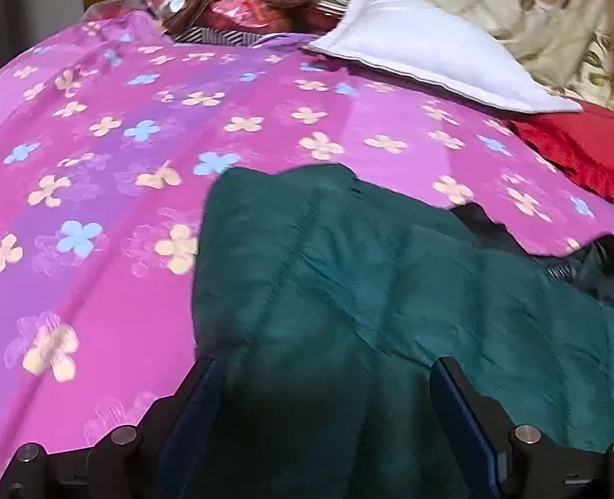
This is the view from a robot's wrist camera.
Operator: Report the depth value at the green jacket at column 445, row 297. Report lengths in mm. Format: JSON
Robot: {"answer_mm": 158}
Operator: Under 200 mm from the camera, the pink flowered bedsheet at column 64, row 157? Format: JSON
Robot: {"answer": false}
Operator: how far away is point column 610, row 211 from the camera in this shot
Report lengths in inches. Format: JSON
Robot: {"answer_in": 14.3}
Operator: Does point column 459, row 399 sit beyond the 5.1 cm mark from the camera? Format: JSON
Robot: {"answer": true}
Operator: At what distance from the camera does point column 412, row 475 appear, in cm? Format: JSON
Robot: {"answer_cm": 10.4}
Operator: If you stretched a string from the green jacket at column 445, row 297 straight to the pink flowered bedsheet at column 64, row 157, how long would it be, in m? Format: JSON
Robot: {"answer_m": 0.347}
